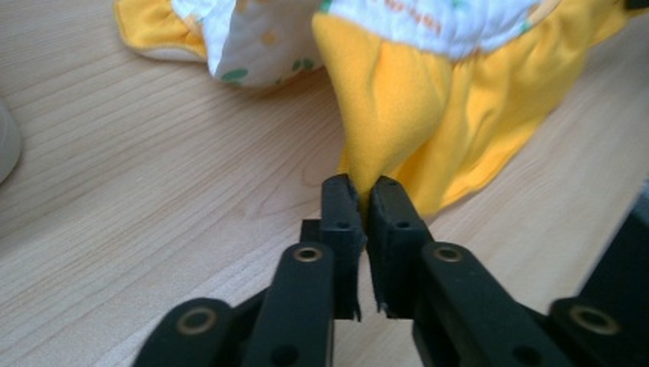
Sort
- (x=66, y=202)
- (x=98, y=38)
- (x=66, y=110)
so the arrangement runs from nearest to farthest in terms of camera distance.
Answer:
(x=66, y=202), (x=66, y=110), (x=98, y=38)

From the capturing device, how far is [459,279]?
6.3 cm

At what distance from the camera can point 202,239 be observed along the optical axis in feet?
0.49

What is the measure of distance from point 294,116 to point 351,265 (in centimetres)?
12.8

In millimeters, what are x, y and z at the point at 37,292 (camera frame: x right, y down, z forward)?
(-113, 43, 130)

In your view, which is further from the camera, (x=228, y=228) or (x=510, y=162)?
(x=510, y=162)

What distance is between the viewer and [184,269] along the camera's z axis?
0.467ft

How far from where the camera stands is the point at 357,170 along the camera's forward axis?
104 millimetres

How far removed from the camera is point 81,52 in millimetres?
188

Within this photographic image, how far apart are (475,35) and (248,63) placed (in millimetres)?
104

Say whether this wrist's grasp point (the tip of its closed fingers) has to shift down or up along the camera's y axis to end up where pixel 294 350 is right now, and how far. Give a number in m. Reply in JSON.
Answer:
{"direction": "down", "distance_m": 0.018}

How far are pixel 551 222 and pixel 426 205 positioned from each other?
8.6 cm

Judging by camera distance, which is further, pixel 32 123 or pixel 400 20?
pixel 32 123

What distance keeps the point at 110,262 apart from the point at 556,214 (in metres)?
0.23

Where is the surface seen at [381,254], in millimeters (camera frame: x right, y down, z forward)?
(14, 17, 82)

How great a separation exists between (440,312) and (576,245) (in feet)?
0.54

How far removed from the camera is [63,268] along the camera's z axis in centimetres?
13.5

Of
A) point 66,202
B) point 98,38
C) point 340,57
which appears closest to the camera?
point 340,57

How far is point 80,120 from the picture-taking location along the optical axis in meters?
0.17

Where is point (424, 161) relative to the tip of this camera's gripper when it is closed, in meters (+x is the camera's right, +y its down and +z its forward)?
(0.034, -0.017, 0.032)

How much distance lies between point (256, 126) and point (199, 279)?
85mm

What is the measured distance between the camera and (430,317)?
7.1 centimetres

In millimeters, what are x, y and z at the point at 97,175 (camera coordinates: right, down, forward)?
(-108, -4, 156)

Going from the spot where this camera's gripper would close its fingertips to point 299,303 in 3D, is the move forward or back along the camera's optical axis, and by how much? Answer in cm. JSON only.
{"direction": "back", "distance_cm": 5.5}

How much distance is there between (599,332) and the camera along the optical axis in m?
0.05

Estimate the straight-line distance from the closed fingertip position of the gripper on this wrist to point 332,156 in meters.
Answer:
0.07
